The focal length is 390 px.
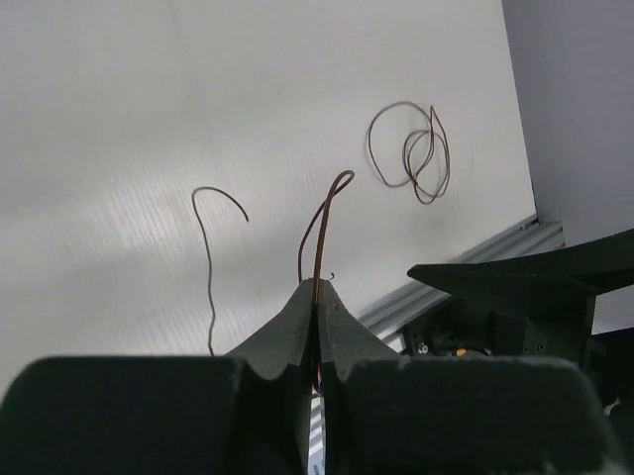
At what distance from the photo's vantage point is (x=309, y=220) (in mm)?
415

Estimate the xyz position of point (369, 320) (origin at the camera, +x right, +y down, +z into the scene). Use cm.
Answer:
(7.6, 9.0, 46.7)

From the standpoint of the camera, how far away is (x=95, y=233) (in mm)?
324

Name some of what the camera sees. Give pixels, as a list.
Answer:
- hair-thin brownish wire (319, 233)

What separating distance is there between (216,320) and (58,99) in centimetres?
22.8

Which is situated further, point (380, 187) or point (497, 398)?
point (380, 187)

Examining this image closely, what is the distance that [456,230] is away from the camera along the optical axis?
0.546 metres

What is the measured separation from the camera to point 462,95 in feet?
1.787

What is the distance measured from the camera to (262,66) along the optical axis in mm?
392

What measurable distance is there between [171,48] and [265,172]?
0.455 ft

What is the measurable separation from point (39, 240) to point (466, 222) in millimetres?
509

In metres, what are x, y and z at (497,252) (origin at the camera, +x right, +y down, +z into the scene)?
(0.300, 0.011, 0.597)

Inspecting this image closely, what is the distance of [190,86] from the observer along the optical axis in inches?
14.12

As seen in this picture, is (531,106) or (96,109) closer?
(96,109)

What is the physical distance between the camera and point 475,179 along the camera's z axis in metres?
0.566

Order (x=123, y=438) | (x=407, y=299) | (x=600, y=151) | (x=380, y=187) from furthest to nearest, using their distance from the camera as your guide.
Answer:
1. (x=600, y=151)
2. (x=407, y=299)
3. (x=380, y=187)
4. (x=123, y=438)

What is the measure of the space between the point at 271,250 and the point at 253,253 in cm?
2.0

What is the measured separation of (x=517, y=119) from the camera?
616mm
